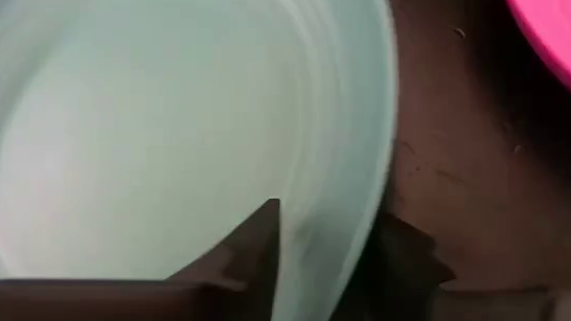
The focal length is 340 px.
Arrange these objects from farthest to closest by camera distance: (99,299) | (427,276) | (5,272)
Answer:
(5,272) > (427,276) > (99,299)

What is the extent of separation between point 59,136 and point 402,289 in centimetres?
17.4

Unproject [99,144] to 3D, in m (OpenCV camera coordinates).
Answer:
(-0.089, -0.008, 0.160)

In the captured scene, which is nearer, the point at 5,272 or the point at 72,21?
the point at 5,272

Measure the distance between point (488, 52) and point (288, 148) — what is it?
0.268 ft

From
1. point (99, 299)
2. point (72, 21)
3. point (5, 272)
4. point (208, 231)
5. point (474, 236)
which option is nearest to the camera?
point (99, 299)

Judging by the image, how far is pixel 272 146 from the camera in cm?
13.7

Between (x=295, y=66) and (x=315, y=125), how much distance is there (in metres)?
0.031

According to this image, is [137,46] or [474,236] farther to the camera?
[137,46]

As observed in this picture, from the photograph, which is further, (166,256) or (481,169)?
(166,256)

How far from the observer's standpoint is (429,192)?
0.114 metres

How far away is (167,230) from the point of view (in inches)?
5.41

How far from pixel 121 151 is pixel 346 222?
108 millimetres

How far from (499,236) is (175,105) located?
136 mm

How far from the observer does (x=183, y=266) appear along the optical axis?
13.1 cm

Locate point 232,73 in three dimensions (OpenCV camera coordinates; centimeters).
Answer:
(-2.4, -3.9, 15.2)

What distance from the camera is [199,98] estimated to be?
0.152 m

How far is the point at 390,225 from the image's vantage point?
0.278 ft

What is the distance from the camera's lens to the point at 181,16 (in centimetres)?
16.9

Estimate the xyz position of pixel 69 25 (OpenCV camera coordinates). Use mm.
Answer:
(-121, -75, 185)

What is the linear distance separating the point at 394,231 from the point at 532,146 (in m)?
0.064

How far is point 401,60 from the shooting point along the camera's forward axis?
130 millimetres

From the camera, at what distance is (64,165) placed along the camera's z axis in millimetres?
163
